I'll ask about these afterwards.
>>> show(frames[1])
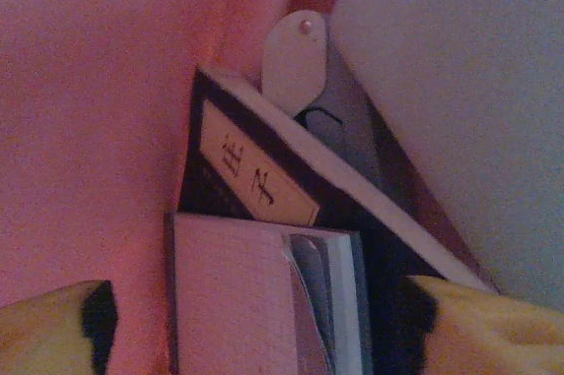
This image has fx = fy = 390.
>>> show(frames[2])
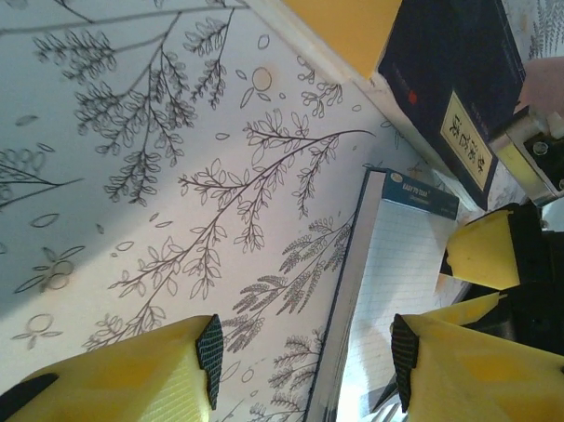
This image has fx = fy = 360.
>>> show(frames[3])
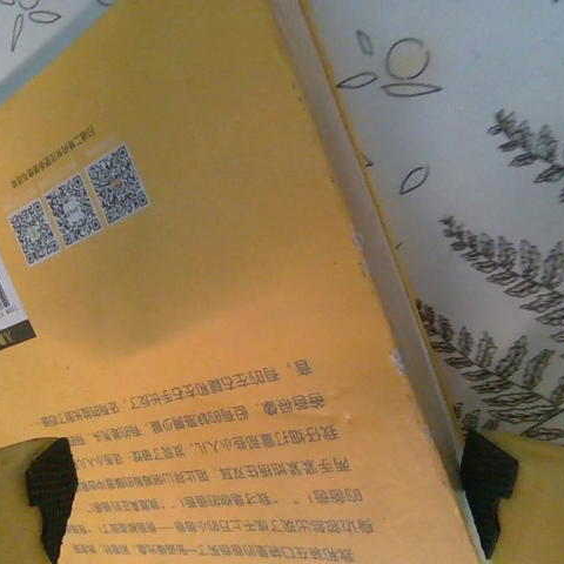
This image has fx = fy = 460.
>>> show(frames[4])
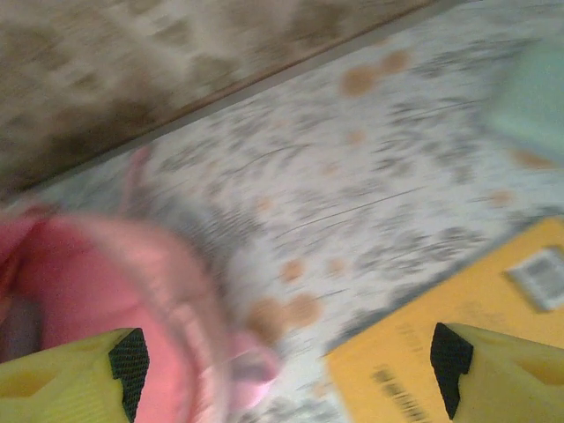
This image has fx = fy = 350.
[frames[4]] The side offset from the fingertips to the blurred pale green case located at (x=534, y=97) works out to 18.0 centimetres right.
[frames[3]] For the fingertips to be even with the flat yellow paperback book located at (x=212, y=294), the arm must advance 1.6 centimetres.
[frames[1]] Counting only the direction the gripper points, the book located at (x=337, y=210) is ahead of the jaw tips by 2.2 centimetres.
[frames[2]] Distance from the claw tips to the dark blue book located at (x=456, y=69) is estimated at 19.5 centimetres.
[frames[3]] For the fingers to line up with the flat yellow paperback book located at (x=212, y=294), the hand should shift 1.1 centimetres left.
